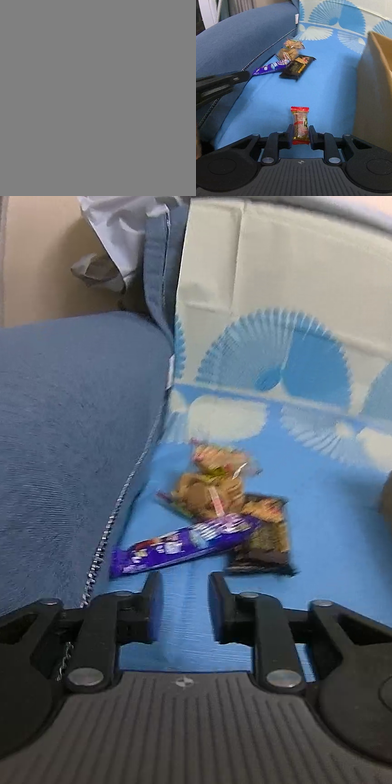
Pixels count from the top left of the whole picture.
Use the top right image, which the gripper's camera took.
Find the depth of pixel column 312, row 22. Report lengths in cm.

46.6 cm.

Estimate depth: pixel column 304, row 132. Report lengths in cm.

13.9 cm.

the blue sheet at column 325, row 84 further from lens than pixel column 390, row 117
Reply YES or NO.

YES.

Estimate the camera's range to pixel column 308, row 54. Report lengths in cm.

36.2 cm.

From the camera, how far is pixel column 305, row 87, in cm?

26.9 cm.

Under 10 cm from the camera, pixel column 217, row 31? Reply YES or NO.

NO.

